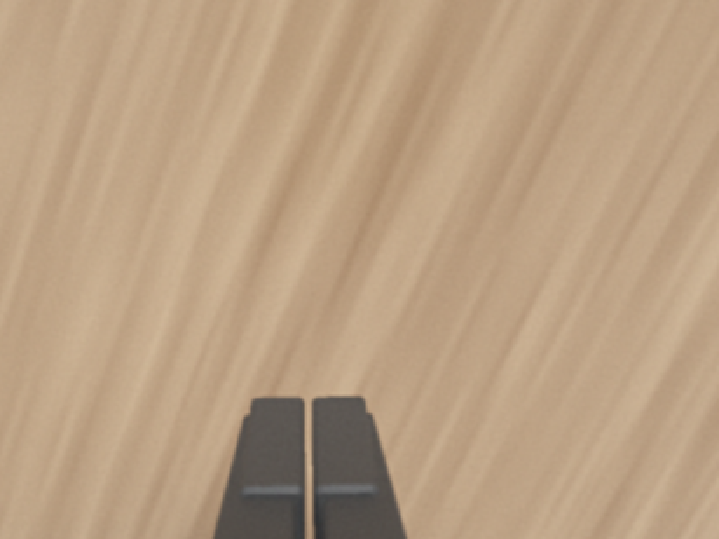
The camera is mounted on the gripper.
Q1. 6.7 cm — is pixel (711, 140) closer than that to the camera?
A) Yes B) No
A1. B)

Q2. Distance, pixel (658, 325) to pixel (281, 248)?
A) 28.5 cm B) 6.9 cm C) 14.1 cm
A2. B)

Q3. What's the as-the-crow-flies distance from pixel (28, 159) to pixel (714, 398)?
A) 13.1 cm B) 22.9 cm
A3. A)

